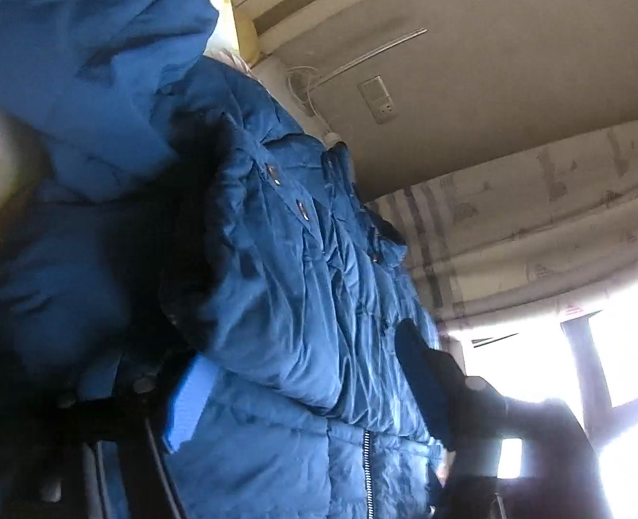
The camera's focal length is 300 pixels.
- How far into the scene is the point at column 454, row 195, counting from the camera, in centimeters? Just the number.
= 86.6
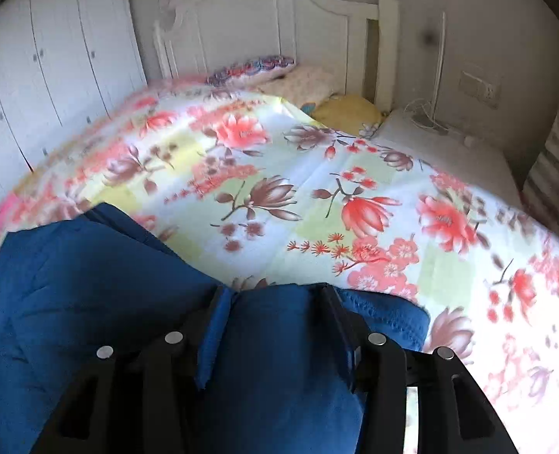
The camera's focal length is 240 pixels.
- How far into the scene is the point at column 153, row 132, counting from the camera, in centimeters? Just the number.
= 28.9
